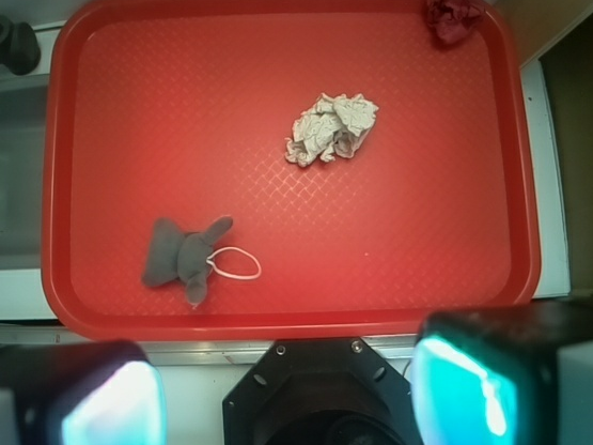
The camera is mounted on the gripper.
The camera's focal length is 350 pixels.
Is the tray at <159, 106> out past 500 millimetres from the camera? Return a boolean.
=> False
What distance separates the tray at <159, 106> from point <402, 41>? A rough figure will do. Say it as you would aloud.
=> Two hundred twenty-seven millimetres
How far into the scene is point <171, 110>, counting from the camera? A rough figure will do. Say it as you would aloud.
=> Three hundred seven millimetres
